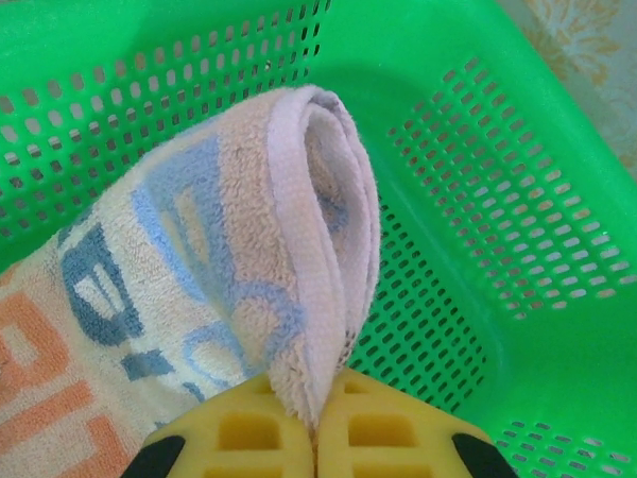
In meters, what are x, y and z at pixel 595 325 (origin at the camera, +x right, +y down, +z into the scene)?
(0.135, 0.042, 0.202)

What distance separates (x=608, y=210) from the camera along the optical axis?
179 millimetres

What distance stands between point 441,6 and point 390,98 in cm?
5.4

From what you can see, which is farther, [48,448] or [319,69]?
[319,69]

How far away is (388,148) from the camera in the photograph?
0.802 feet

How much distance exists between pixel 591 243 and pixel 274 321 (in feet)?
0.584

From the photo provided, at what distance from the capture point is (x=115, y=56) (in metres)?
0.137

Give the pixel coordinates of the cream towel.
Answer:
(185,279)

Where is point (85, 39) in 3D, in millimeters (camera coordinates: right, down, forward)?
(-73, -62, 127)

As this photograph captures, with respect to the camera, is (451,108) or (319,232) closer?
(319,232)

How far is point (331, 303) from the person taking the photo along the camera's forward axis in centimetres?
7.4

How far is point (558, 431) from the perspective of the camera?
0.198 m

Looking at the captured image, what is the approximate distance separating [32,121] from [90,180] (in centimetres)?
3.6

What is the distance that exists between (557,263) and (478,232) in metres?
0.042

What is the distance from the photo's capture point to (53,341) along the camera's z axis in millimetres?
148

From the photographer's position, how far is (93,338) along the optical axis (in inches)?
5.70

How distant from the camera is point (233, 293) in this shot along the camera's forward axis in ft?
0.255

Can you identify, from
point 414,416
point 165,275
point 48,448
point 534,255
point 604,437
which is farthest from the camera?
point 534,255
